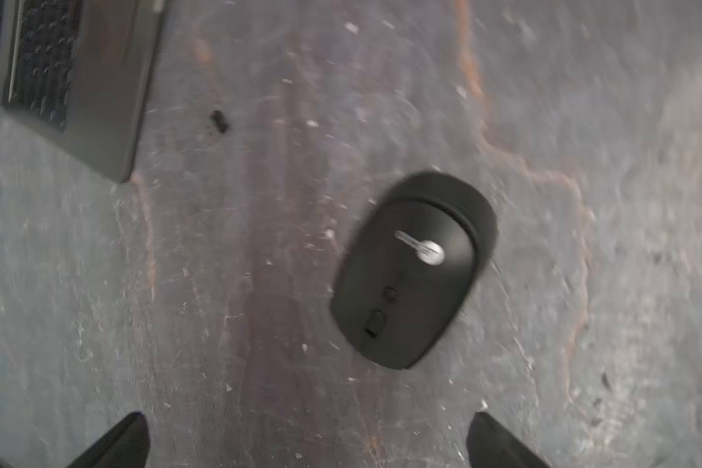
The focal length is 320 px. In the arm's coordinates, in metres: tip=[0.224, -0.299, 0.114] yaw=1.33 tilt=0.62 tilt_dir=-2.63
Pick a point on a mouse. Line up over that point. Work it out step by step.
Mouse: at (402, 301)
Going straight down, the gripper lands at: (376, 346)
Error right in the image ≈ 0.014 m
Error up in the image ≈ 0.025 m
Image right, in the arm's axes = (cos(yaw), sin(yaw)) = (cos(1.33), sin(1.33)) = (0.238, 0.971)
Image up, in the arm's axes = (-sin(yaw), cos(yaw)) = (-0.971, 0.238)
Move = error right × image right + error up × image up = 0.014 × (0.238, 0.971) + 0.025 × (-0.971, 0.238) = (-0.021, 0.020) m
Goal = tip + move = (0.224, -0.299) + (-0.021, 0.020) = (0.203, -0.279) m
Distance to move = √((-0.021)² + 0.020²) = 0.029 m
Already lined up (within 0.02 m)? 0.029 ≥ 0.02, so no
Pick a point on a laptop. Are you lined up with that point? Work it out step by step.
Laptop: at (35, 40)
Going straight down, the gripper lands at: (376, 346)
Error right in the image ≈ -0.334 m
Error up in the image ≈ 0.237 m
Image right, in the arm's axes = (cos(yaw), sin(yaw)) = (cos(1.33), sin(1.33)) = (0.238, 0.971)
Image up, in the arm's axes = (-sin(yaw), cos(yaw)) = (-0.971, 0.238)
Move = error right × image right + error up × image up = -0.334 × (0.238, 0.971) + 0.237 × (-0.971, 0.238) = (-0.310, -0.268) m
Goal = tip + move = (0.224, -0.299) + (-0.310, -0.268) = (-0.086, -0.567) m
Distance to move = √((-0.310)² + (-0.268)²) = 0.410 m
Lined up (within 0.02 m)? 0.410 ≥ 0.02, so no
